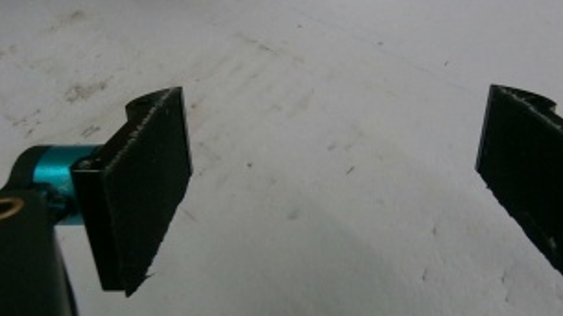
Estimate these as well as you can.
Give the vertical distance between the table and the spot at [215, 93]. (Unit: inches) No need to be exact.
about 0 in

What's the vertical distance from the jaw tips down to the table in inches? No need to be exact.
about 2 in

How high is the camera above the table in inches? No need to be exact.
about 6 in

